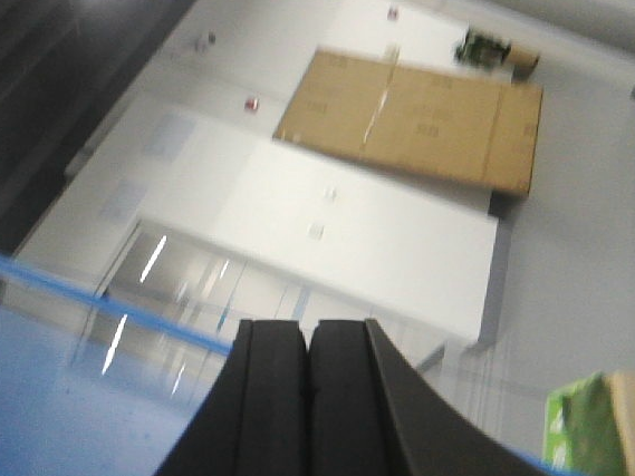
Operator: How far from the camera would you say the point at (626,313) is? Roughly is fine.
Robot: 235 cm
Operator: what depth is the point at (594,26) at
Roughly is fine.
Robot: 218 cm
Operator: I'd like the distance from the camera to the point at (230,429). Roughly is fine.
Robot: 8 cm
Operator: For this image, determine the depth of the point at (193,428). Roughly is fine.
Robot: 8 cm
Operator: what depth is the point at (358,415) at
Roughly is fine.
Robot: 9 cm
